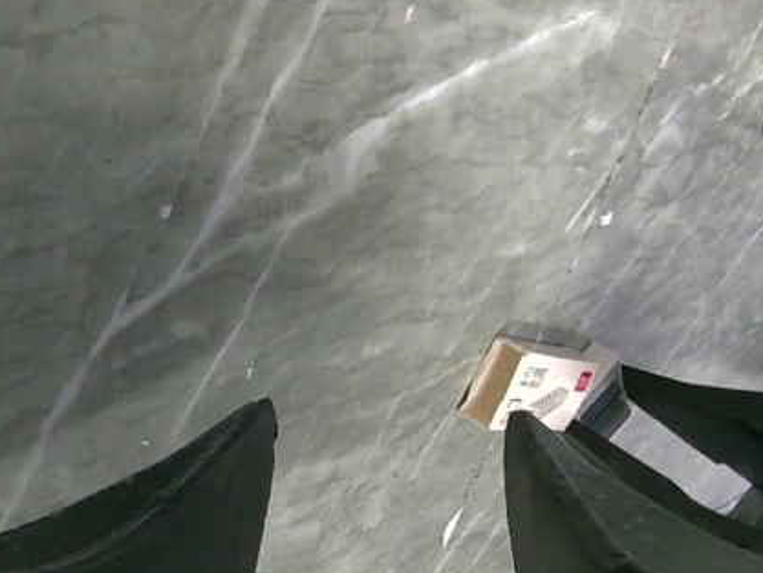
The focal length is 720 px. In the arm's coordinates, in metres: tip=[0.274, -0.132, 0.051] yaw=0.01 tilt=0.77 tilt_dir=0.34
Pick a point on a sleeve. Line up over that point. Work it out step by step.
Sleeve: at (538, 383)
Spot straight below the gripper: (273, 326)
Error right in the image ≈ 0.090 m
Error up in the image ≈ -0.061 m
Image right, in the arm's axes = (cos(yaw), sin(yaw)) = (cos(0.01), sin(0.01)) = (1.000, 0.010)
Image up, in the arm's axes = (-sin(yaw), cos(yaw)) = (-0.010, 1.000)
Move = error right * image right + error up * image up = 0.090 * (1.000, 0.010) + (-0.061) * (-0.010, 1.000) = (0.091, -0.060) m
Target = tip + move = (0.274, -0.132) + (0.091, -0.060) = (0.365, -0.192) m
Distance to move = sqrt(0.091^2 + (-0.060)^2) = 0.109 m
Already lined up (within 0.02 m)? 0.109 >= 0.02, so no
